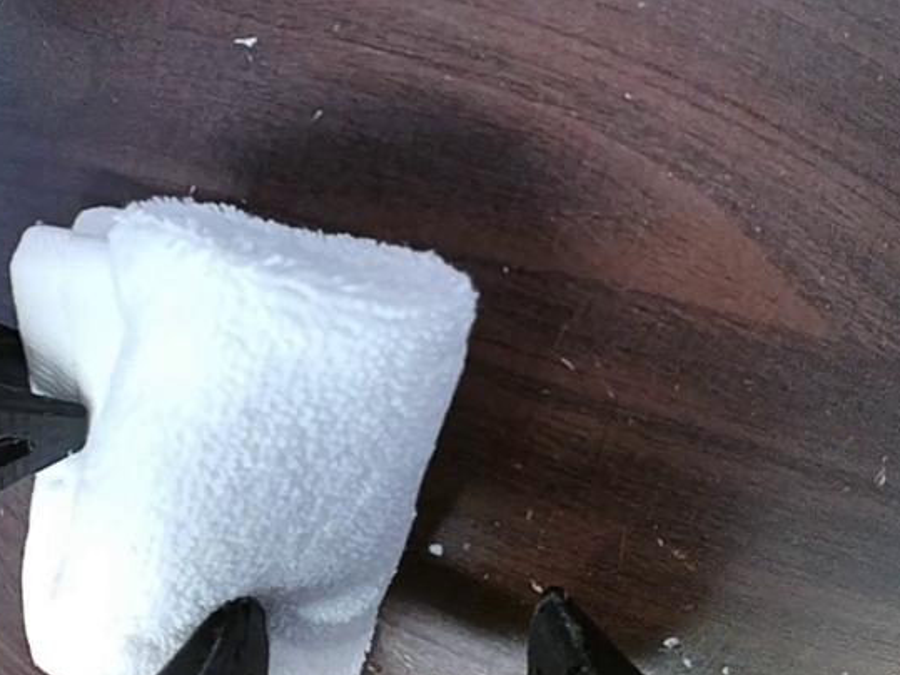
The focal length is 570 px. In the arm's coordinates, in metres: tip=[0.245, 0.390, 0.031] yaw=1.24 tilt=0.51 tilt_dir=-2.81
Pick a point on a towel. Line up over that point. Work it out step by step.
Towel: at (264, 370)
Spot straight below the gripper: (423, 577)
Error right in the image ≈ -0.010 m
Error up in the image ≈ 0.047 m
Image right, in the arm's axes = (cos(yaw), sin(yaw)) = (cos(1.24), sin(1.24)) = (0.325, 0.946)
Image up, in the arm's axes = (-sin(yaw), cos(yaw)) = (-0.946, 0.325)
Move = error right × image right + error up × image up = -0.010 × (0.325, 0.946) + 0.047 × (-0.946, 0.325) = (-0.048, 0.006) m
Target = tip + move = (0.245, 0.390) + (-0.048, 0.006) = (0.197, 0.396) m
Distance to move = √((-0.048)² + 0.006²) = 0.048 m
Lined up to begin with (within 0.02 m)? 0.048 ≥ 0.02, so no
